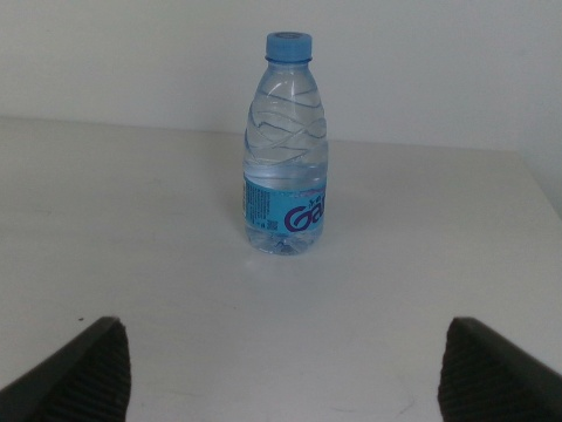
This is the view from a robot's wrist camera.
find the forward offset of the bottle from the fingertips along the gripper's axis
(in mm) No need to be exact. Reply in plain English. Close to 271 millimeters.
